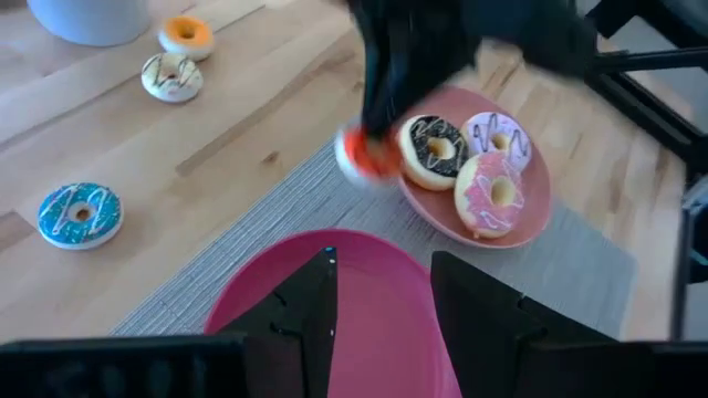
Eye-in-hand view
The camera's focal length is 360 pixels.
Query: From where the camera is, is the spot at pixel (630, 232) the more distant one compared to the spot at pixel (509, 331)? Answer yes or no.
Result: yes
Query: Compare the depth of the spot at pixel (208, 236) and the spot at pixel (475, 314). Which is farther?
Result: From the camera's viewpoint, the farther of the spot at pixel (208, 236) and the spot at pixel (475, 314) is the spot at pixel (208, 236).
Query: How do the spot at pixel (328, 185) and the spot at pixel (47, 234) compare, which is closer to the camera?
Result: In the depth comparison of the spot at pixel (328, 185) and the spot at pixel (47, 234), the closer one is the spot at pixel (47, 234).
